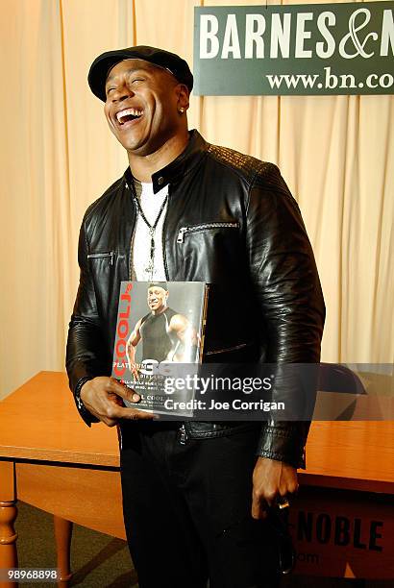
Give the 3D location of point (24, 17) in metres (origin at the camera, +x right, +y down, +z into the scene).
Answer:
(-0.80, -1.29, 2.99)

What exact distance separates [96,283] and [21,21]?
2.26 metres

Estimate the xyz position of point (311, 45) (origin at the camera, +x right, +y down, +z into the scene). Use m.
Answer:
(0.49, -1.06, 2.73)

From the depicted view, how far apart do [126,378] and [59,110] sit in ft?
7.24

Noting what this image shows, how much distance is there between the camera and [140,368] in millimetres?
1100

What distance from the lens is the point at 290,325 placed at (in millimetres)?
1044

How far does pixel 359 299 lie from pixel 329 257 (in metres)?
0.24

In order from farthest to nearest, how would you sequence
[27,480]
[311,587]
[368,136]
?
[368,136] > [311,587] > [27,480]

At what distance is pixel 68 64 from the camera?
9.75 feet

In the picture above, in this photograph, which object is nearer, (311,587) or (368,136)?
(311,587)

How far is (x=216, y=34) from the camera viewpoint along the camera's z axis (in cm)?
276

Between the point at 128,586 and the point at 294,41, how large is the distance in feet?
7.29

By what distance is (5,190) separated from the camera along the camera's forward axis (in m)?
3.13

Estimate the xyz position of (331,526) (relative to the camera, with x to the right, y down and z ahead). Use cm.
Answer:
(29, 51, 140)

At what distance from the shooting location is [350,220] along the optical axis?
2865mm

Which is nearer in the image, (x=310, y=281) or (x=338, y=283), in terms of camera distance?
(x=310, y=281)

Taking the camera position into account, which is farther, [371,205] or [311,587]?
[371,205]

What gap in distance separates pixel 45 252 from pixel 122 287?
2.11m

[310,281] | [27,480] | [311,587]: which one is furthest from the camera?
[311,587]

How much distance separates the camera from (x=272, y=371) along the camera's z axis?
108 centimetres

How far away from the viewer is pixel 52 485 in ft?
4.89

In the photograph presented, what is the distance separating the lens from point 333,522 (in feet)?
4.58

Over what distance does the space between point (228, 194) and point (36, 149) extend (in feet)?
7.26
